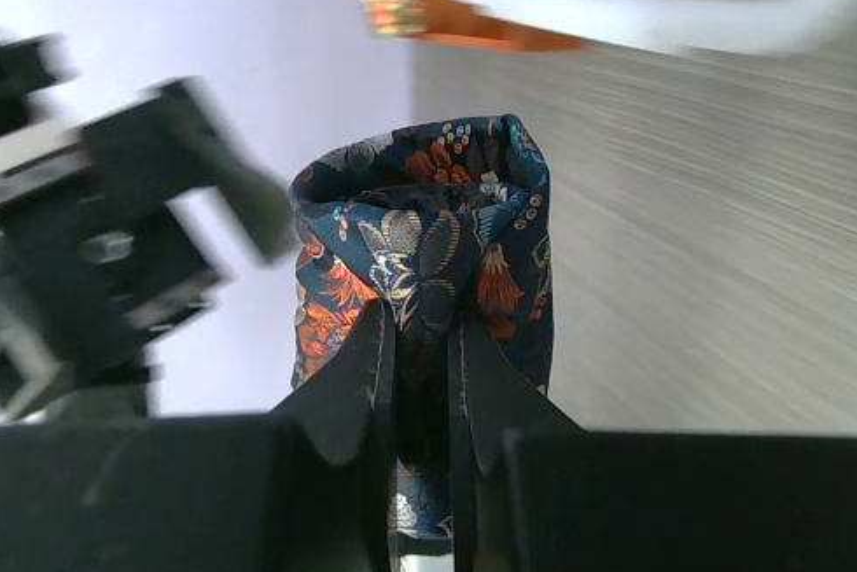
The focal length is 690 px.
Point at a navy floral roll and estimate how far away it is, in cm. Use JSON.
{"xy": [424, 219], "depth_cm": 13.2}
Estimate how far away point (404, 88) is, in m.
0.760
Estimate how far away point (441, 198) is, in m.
0.152
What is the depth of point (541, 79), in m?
0.481
